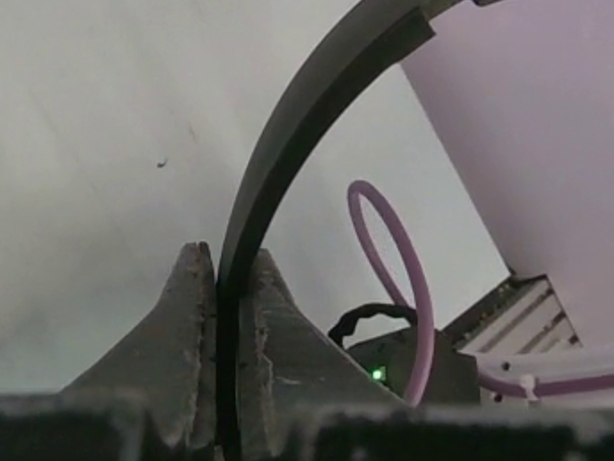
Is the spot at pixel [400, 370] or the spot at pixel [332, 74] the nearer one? spot at pixel [332, 74]
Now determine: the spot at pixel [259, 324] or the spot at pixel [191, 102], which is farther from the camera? spot at pixel [191, 102]
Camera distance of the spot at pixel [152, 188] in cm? 62
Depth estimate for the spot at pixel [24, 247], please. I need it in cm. 53
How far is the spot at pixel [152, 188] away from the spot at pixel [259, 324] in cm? 53
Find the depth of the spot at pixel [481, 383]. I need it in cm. 45
